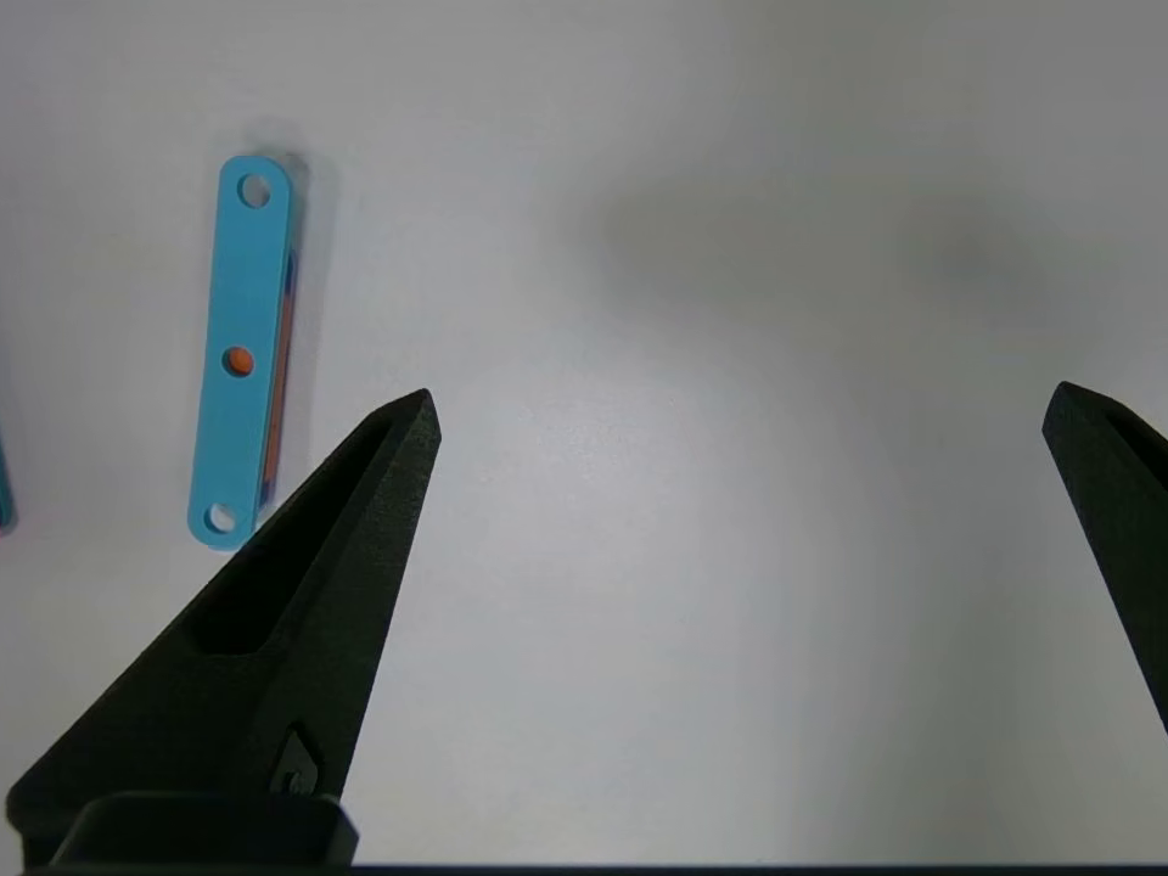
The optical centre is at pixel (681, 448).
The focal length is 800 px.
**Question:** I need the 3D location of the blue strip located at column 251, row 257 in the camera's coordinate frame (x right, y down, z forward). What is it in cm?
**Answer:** -12.5, -5.6, 22.9

